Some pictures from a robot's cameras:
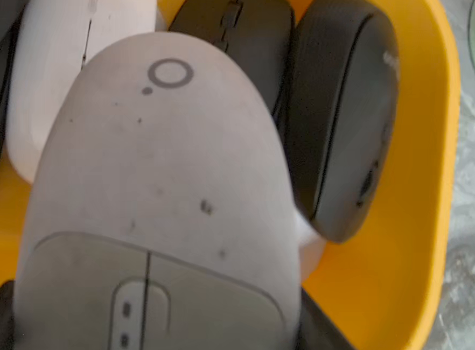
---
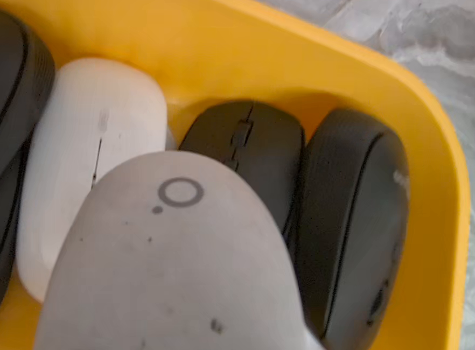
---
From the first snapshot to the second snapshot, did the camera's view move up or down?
up
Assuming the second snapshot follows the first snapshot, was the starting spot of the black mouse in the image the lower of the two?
no
